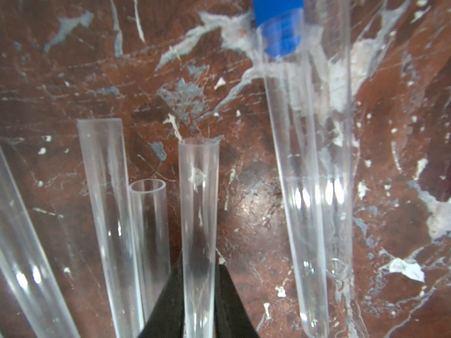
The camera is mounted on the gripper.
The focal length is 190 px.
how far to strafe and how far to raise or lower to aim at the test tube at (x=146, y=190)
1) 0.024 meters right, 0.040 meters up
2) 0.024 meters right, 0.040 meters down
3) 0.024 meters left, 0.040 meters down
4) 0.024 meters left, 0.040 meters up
4) 0.024 meters left, 0.040 meters up
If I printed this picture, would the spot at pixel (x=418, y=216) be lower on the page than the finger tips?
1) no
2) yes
1) no
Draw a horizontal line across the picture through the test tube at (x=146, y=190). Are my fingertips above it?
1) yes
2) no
2) no
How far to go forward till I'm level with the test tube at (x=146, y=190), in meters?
0.011 meters
